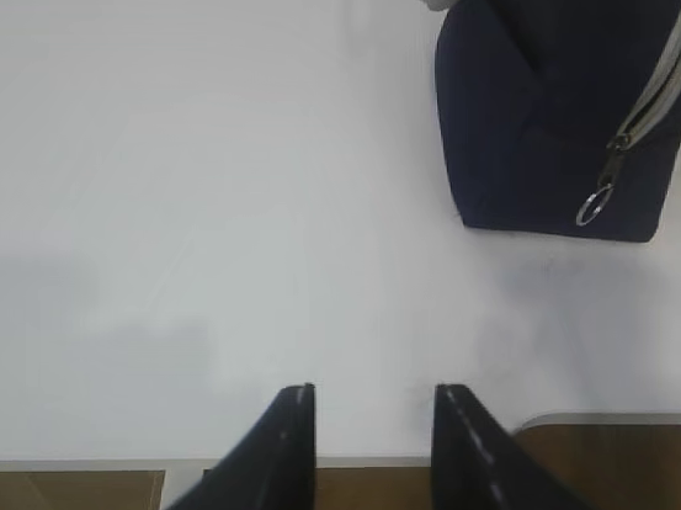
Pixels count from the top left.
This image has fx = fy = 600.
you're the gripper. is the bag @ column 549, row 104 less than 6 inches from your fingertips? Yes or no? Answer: No.
